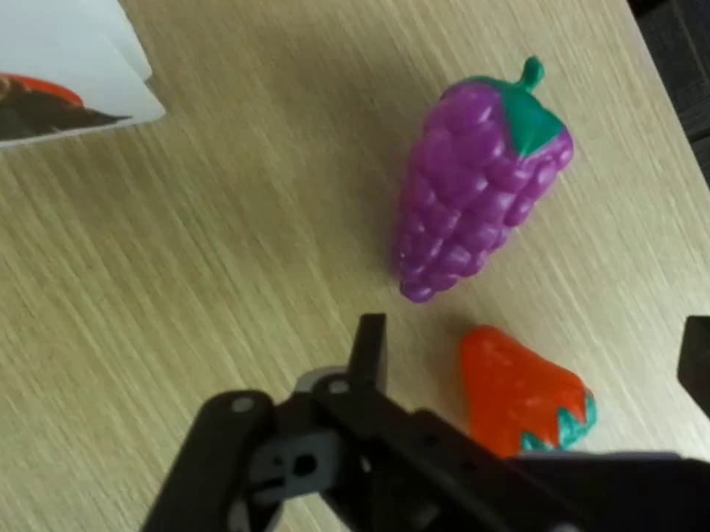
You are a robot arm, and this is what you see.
Query: Width across the purple grape-cluster toy seen at (472, 192), please. I need it in centimetres. Round it.
Result: 4 centimetres
Query: What is the longest dimension of the purple grape-cluster toy seen at (472, 192) (centimetres)? Round it.
Result: 7 centimetres
Query: Along the viewing direction, how far away is the orange-red strawberry-shaped toy seen at (513, 391) (centimetres)? Round it.
Result: 17 centimetres
